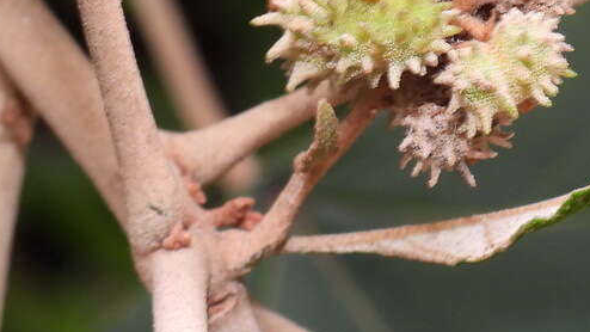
The estimated depth of the spiky green fruit at pixel <352, 16> from the camera is 0.15 m.
